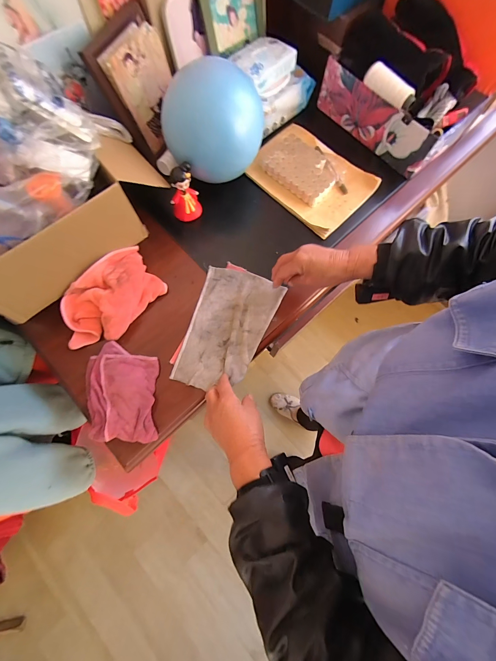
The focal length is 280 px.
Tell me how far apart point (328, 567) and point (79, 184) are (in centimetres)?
59.6

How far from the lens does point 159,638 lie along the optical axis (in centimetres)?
104.8

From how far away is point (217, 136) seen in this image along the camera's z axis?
493 mm

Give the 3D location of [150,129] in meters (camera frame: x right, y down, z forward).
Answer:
(-0.207, -0.427, 0.596)

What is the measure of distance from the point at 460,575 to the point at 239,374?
14.53 inches

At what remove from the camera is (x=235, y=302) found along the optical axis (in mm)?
539

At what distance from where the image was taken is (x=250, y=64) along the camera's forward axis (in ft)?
1.964

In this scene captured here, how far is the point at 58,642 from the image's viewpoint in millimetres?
1027

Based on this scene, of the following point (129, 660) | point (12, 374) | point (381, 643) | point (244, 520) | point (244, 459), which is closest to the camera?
point (381, 643)

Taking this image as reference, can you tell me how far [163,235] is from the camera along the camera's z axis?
58.1cm

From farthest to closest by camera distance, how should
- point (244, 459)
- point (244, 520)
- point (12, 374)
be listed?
1. point (12, 374)
2. point (244, 459)
3. point (244, 520)

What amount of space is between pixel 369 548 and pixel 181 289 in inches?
18.83

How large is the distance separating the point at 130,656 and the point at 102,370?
125.9cm

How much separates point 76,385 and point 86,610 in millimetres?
1160

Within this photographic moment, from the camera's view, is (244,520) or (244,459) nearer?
(244,520)

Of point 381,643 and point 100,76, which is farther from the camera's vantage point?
point 100,76

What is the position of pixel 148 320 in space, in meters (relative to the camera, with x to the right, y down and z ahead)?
(-0.195, -0.019, 0.548)

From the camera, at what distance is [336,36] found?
2.044 ft

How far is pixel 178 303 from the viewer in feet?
1.819

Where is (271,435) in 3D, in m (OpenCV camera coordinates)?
(0.097, 0.437, 1.165)

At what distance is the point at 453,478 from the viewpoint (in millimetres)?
168

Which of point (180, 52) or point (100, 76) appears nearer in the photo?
point (100, 76)

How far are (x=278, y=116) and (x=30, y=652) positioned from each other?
1902 mm
